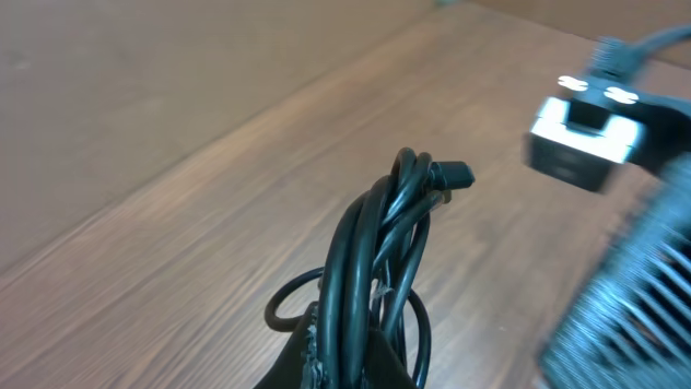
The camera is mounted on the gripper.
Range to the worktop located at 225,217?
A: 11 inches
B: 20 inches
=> B
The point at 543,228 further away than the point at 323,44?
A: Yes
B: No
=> B
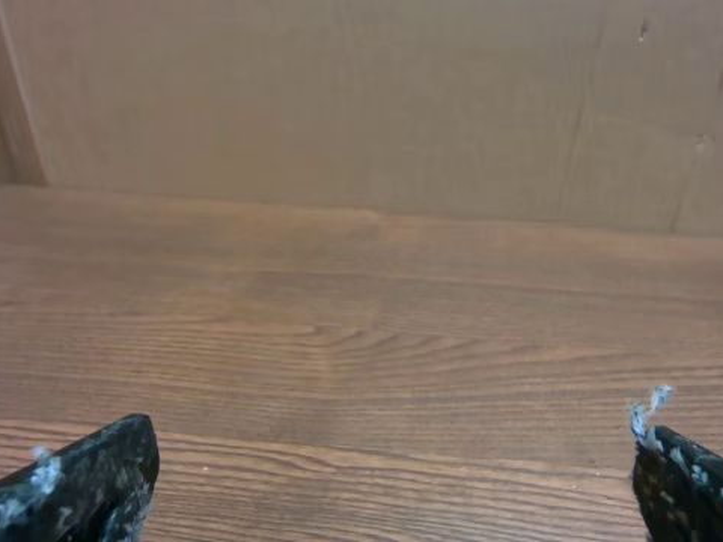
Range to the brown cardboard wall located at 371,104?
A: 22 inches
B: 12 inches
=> A
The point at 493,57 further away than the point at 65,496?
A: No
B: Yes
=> B
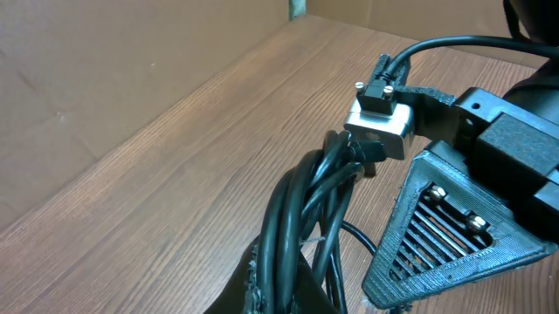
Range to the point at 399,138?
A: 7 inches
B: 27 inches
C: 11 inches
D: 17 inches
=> A
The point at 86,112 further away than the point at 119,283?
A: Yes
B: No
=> A
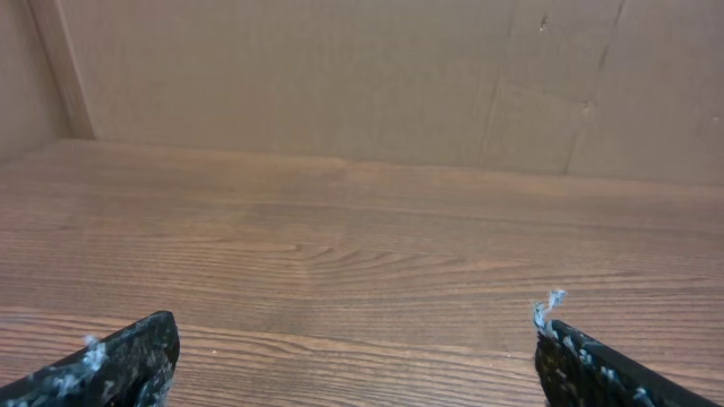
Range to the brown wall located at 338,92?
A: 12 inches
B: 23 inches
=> B
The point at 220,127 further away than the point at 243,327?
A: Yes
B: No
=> A
